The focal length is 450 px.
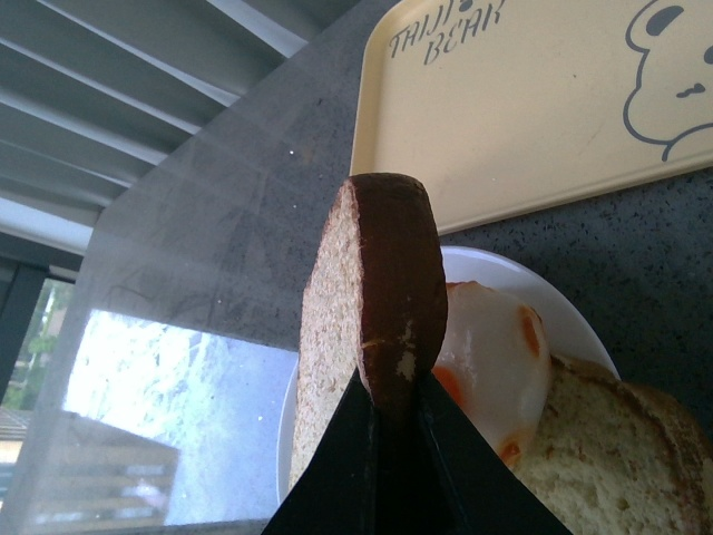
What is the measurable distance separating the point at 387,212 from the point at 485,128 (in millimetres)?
195

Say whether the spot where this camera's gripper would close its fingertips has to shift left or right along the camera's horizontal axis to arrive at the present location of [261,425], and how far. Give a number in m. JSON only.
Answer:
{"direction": "left", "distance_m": 0.085}

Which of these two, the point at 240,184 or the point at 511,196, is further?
the point at 240,184

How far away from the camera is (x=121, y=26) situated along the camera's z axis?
51.4 cm

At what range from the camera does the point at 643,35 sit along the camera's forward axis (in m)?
0.211

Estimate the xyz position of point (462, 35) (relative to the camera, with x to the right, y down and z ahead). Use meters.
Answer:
(0.074, -0.166, 0.307)

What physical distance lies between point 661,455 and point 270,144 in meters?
0.457

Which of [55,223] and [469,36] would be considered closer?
[469,36]

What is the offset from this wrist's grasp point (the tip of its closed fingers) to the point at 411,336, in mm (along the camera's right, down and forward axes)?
(3, -10, -14)

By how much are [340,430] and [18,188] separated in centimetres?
118.8

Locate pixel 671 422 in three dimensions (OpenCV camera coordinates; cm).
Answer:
(8.5, 4.0, 11.8)

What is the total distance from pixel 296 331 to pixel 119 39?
1.446 ft

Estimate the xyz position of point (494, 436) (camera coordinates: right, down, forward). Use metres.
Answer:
(0.042, 0.050, 0.134)

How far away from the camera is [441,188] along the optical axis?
0.275 meters

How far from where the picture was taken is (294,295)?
0.371 metres

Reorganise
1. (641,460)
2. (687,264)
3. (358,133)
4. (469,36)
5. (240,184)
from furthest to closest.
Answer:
(240,184) → (358,133) → (469,36) → (687,264) → (641,460)

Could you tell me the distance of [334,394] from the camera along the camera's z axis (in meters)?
0.119

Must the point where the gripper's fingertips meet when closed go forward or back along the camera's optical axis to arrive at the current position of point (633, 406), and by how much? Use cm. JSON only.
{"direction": "forward", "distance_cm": 2.4}

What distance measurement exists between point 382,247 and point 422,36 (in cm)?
30.8

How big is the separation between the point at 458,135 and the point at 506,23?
7.8 cm

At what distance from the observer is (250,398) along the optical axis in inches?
14.93

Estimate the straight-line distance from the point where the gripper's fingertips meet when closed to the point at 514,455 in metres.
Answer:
0.066

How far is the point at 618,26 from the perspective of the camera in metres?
0.222

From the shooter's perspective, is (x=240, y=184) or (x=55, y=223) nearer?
(x=240, y=184)

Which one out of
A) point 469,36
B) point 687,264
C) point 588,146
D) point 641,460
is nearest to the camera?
point 641,460

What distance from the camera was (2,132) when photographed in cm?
76.5

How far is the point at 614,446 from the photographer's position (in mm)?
125
